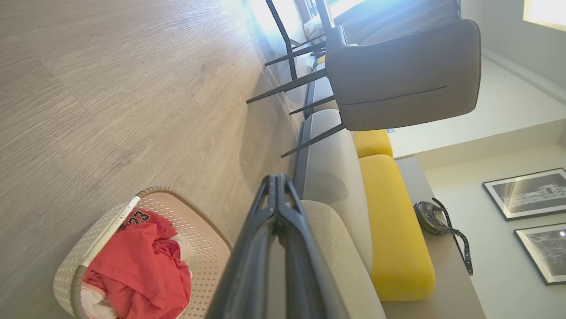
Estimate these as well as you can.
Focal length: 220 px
I want to know how far pixel (98, 28) is from pixel (86, 161). Report lengths in cm. No need to be exact. Return JSON.
=> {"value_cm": 34}
For this photo, is pixel (365, 132) or pixel (86, 161) closer to the camera? Return JSON.
=> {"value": "pixel (86, 161)"}
What distance is pixel (207, 168) from the camera at in cm? No need to be exact. Return JSON.
=> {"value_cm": 73}
Need depth of pixel (98, 28) from the camera. Report lengths in cm. No need to be exact. Return JSON.
=> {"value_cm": 52}
